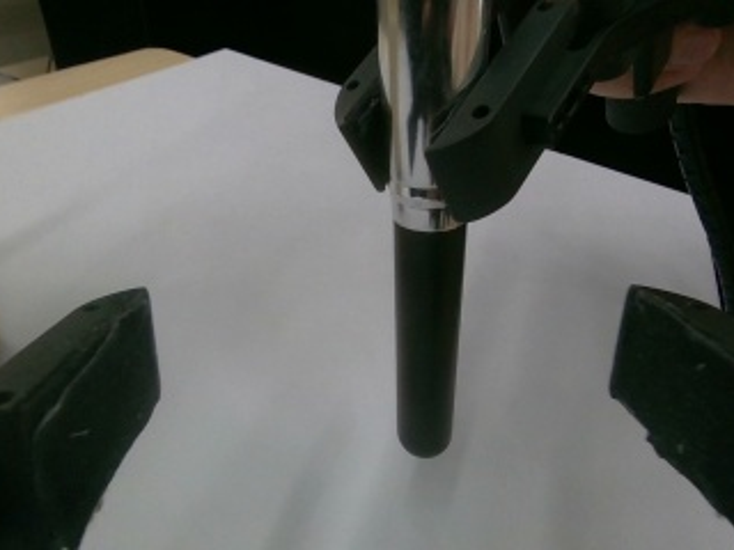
the surface at x=608, y=175 compared to the surface at x=393, y=402, nearer ... surface at x=393, y=402
the surface at x=487, y=276 compared to the surface at x=294, y=523, nearer ... surface at x=294, y=523
distance from camera to the surface at x=654, y=191 (millimetres) ... 447
true distance the surface at x=487, y=276 to the surface at x=294, y=523 (millimetres) ... 188
